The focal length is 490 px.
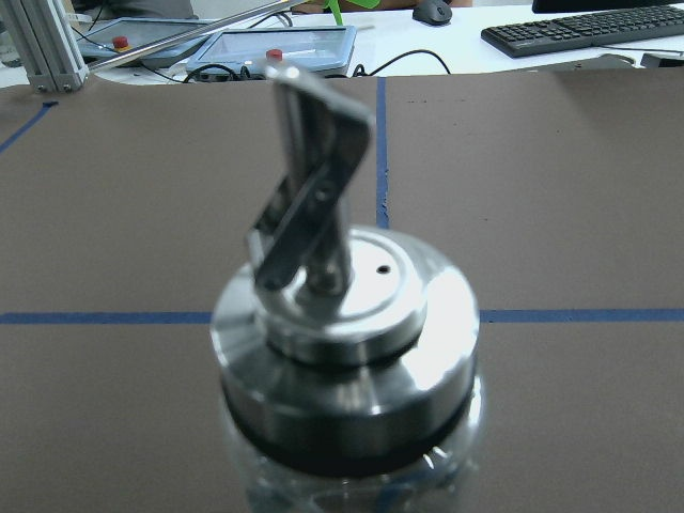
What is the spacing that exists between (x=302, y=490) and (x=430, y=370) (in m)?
0.057

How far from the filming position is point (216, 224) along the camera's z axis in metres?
0.396

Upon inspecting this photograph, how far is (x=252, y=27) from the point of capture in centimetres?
108.2

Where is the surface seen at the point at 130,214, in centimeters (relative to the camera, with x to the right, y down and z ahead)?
(-17.8, -3.4, 41.3)

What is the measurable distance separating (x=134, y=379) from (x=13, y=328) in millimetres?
102

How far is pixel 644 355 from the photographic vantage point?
0.281m

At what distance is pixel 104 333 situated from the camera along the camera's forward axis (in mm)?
313

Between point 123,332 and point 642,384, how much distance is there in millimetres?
305

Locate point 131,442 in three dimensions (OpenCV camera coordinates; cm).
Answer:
(-10.9, 9.7, 25.4)

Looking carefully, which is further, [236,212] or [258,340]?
[236,212]

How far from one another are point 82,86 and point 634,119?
63.4cm

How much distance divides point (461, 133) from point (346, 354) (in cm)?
45.0

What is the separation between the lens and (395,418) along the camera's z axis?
0.083m

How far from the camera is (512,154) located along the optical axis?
0.457 m

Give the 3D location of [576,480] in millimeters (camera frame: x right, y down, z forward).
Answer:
(109, 105, 229)

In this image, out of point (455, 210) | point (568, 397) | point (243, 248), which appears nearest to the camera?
point (568, 397)

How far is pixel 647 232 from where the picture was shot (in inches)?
14.32

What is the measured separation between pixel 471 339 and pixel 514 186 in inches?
14.04

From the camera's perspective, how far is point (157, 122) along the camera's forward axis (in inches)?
21.46

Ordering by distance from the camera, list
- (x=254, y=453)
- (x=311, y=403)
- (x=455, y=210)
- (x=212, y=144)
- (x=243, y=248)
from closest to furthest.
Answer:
(x=311, y=403), (x=254, y=453), (x=243, y=248), (x=455, y=210), (x=212, y=144)

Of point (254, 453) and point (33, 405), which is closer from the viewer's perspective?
point (254, 453)

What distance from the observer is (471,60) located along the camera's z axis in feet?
3.003

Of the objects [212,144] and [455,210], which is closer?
[455,210]
